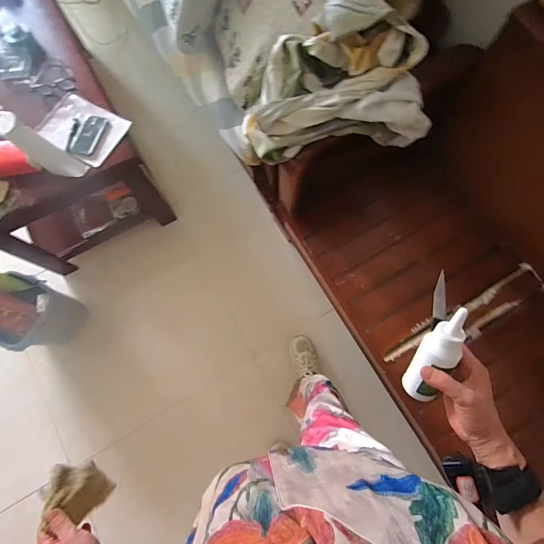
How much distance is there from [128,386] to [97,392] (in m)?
0.11

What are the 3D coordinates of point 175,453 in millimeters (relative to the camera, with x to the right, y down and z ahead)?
(-381, 721, 1325)

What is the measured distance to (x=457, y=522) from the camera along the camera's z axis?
22.8 cm

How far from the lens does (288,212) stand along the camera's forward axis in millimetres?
1356

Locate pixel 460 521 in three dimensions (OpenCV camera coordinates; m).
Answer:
(0.134, 0.177, 0.227)

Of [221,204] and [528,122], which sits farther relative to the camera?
[221,204]

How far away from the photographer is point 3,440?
1627 mm

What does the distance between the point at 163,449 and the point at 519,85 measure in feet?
6.04

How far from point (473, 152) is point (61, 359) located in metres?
1.83

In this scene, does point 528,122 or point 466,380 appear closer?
point 466,380

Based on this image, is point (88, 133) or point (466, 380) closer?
point (466, 380)

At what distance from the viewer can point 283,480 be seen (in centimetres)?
30.6

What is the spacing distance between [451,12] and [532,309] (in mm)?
1226

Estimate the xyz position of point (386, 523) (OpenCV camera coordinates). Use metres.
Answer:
(0.080, 0.176, 0.226)

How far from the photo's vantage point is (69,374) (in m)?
1.29

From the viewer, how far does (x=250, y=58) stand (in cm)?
108.0

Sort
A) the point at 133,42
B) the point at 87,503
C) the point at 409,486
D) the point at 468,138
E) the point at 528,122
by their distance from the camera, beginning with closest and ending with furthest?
the point at 409,486, the point at 87,503, the point at 528,122, the point at 468,138, the point at 133,42

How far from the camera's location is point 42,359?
128.7 centimetres

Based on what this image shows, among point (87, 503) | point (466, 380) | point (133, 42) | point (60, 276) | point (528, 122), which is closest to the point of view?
point (466, 380)

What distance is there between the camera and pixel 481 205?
55.11 inches

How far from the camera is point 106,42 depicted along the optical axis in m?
1.80

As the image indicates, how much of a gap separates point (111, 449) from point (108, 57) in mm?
1956

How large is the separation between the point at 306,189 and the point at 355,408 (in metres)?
0.95
